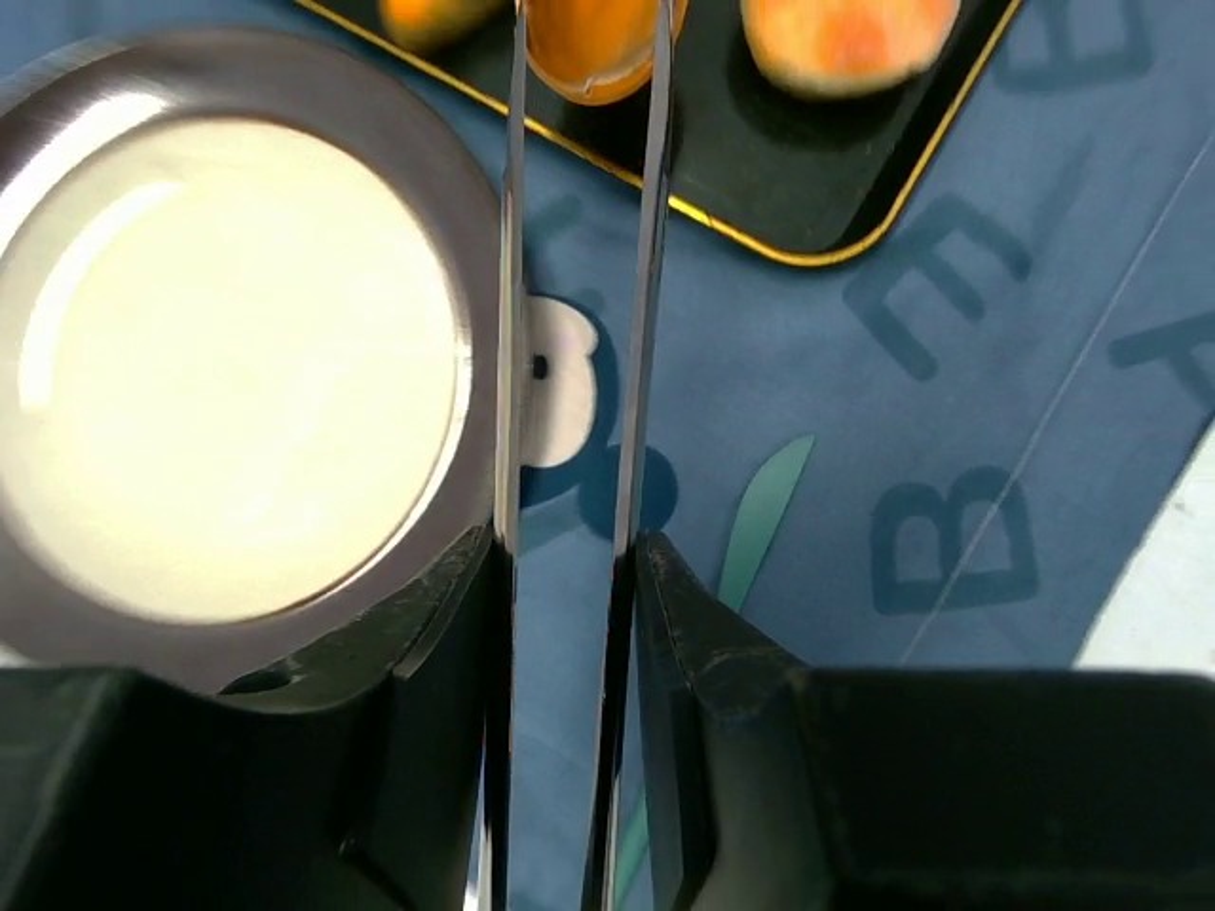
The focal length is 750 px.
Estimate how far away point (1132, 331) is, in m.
0.248
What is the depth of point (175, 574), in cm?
25.1
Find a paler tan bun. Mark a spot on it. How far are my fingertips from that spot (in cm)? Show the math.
Where the fingertips would meet: pixel (566, 546), depth: about 14.9 cm
Paler tan bun: pixel (845, 38), depth: about 22.8 cm
Forward = object depth - fingertip depth = 22.8 - 14.9 = 7.9 cm
Right of the fingertips: about 8.3 cm
Down from the fingertips: about -14.7 cm
Distance = sqrt(forward^2 + right^2 + down^2) = sqrt(7.9^2 + 8.3^2 + (-14.7)^2) = 18.6 cm
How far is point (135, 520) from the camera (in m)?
0.254
